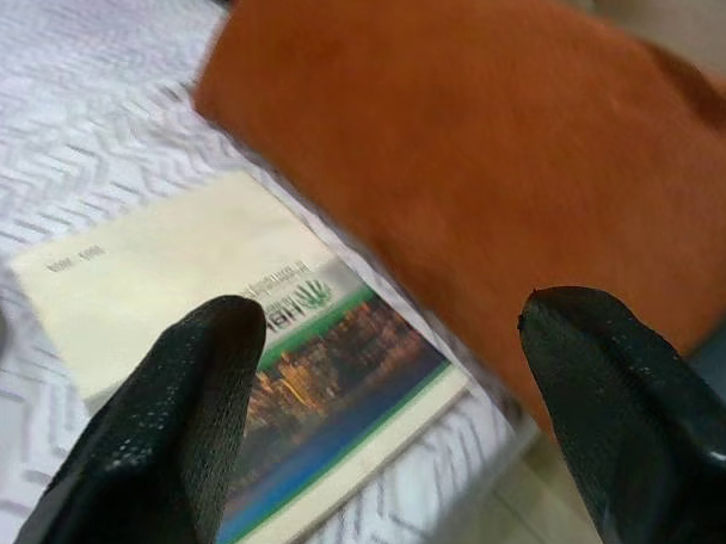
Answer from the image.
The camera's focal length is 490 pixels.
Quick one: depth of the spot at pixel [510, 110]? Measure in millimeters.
Roughly 297mm
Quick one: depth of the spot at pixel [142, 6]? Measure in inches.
Roughly 26.4in
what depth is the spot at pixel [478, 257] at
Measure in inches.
Roughly 12.1in
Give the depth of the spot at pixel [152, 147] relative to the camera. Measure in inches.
Roughly 18.5in
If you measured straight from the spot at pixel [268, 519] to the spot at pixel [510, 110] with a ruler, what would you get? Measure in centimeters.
Roughly 28.0cm
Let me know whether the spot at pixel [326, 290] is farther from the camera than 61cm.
No
